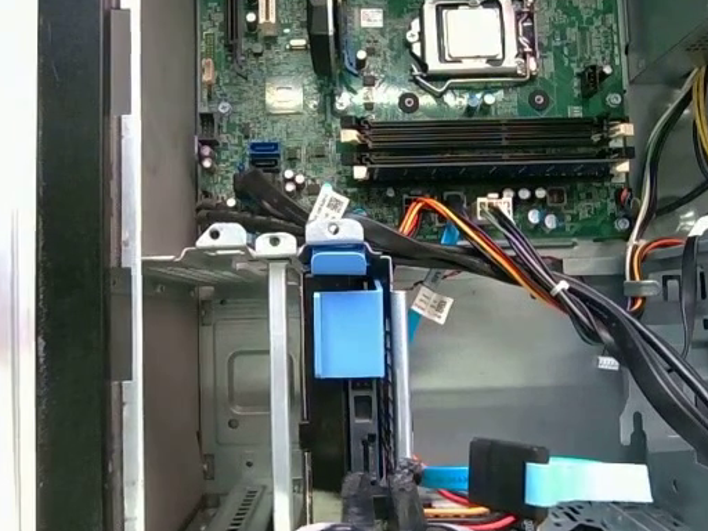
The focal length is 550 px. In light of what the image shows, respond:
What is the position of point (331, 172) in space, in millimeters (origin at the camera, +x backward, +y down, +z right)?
(-309, -52, -13)

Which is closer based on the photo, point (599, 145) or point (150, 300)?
point (150, 300)

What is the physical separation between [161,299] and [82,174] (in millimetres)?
103

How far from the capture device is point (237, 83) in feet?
1.024

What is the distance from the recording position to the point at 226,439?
30.8cm

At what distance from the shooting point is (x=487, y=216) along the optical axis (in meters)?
0.281

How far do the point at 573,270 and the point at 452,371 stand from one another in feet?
0.295

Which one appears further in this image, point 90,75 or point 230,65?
point 230,65

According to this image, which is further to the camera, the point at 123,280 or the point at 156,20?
the point at 156,20

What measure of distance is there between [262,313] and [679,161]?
10.22 inches

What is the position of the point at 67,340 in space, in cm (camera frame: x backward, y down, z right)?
(-14.4, 2.0, -7.7)

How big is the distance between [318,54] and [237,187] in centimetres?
7.6

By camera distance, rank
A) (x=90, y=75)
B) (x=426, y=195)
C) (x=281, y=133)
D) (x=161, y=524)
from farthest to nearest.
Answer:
(x=281, y=133)
(x=426, y=195)
(x=161, y=524)
(x=90, y=75)

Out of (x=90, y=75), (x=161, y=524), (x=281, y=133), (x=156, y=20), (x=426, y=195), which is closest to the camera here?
(x=90, y=75)

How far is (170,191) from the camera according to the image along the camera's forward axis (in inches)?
9.88

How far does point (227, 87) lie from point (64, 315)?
0.665 feet

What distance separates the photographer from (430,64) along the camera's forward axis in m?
0.312

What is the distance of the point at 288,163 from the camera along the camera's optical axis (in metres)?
0.309

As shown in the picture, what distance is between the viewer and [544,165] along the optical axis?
284 millimetres

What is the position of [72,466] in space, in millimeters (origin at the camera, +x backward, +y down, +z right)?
(-141, 53, -75)

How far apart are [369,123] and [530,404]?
0.185 m

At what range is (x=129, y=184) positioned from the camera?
0.509 ft

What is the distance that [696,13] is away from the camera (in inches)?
10.50
